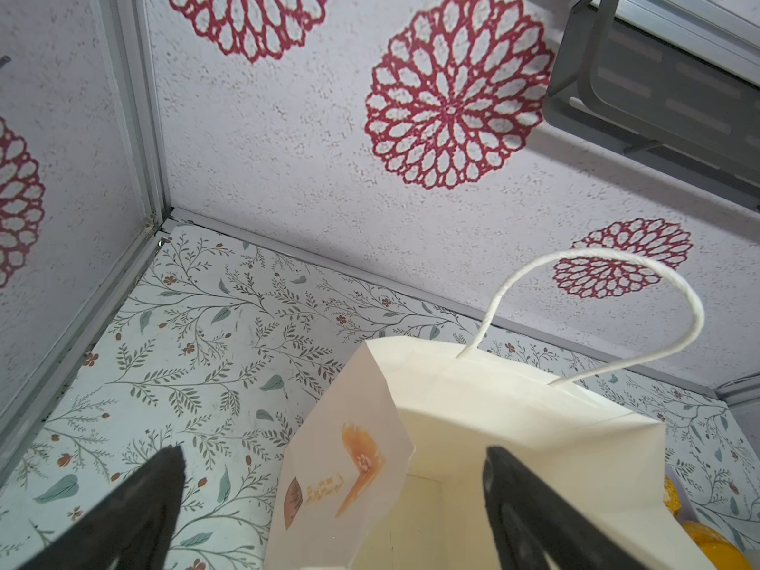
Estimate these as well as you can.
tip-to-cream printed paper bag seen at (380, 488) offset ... right: 1 in / down: 3 in / forward: 1 in
